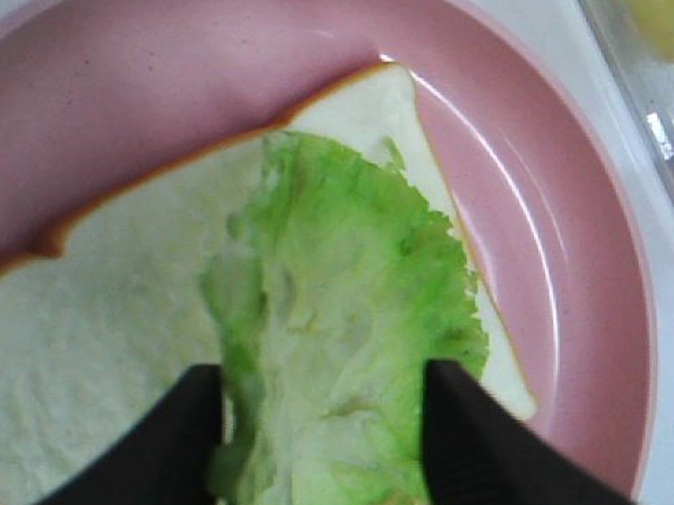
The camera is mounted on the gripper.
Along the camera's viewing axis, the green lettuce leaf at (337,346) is 167 mm out.
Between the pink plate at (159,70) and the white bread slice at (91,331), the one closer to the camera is the white bread slice.
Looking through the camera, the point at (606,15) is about 235 mm away.
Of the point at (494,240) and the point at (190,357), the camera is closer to the point at (190,357).
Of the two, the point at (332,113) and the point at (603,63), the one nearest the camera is the point at (332,113).
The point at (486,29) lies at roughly 178 mm from the camera.
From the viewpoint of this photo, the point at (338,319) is 166 mm away.
